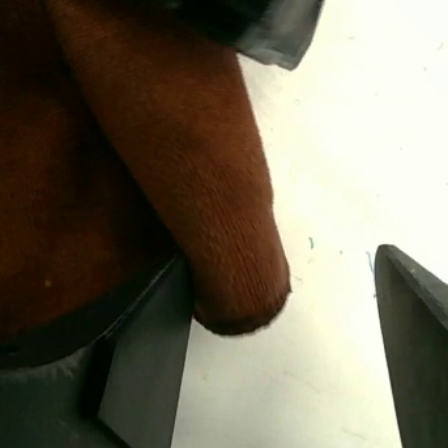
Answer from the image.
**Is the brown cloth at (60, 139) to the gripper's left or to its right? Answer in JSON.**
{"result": "left"}

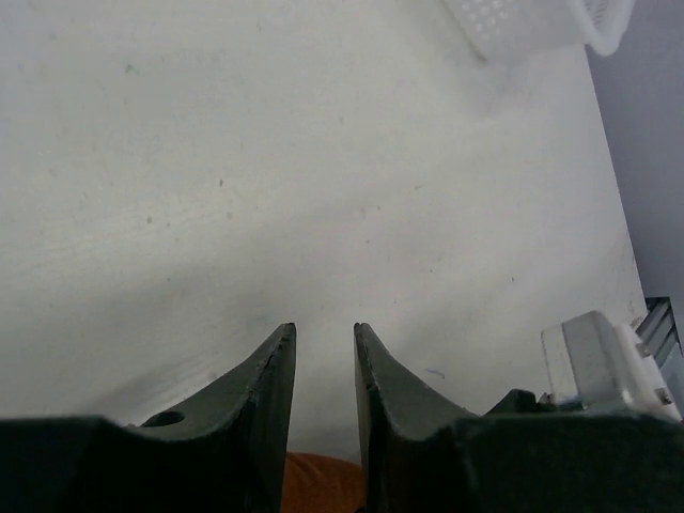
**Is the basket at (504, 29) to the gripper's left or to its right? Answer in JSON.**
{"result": "right"}

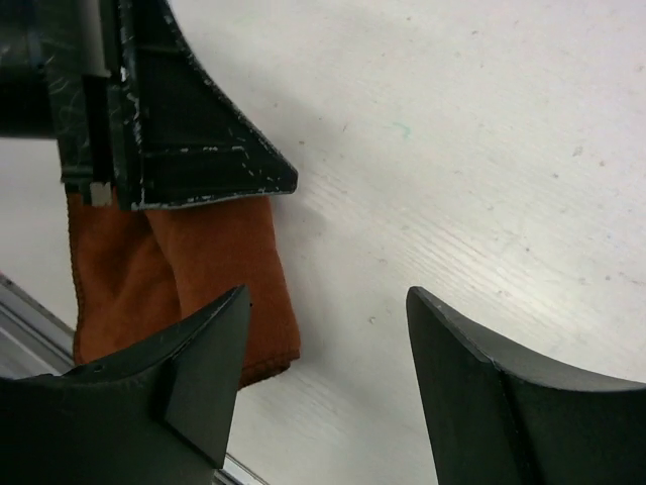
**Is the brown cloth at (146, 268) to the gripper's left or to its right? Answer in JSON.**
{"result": "left"}

